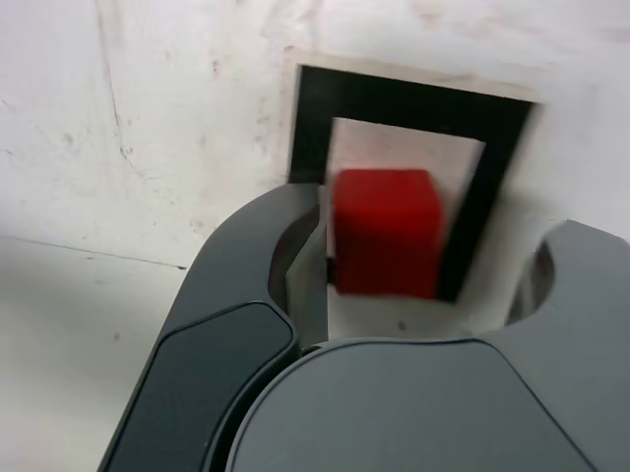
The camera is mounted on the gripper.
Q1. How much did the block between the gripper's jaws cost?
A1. Can't tell from the photo.

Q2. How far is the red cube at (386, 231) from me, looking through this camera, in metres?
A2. 0.137 m.

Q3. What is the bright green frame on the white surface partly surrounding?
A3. The frame on the white surface is black, not green, and it partly surrounds a red block.

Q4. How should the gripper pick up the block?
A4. Close the jaws gently on opposite sides.

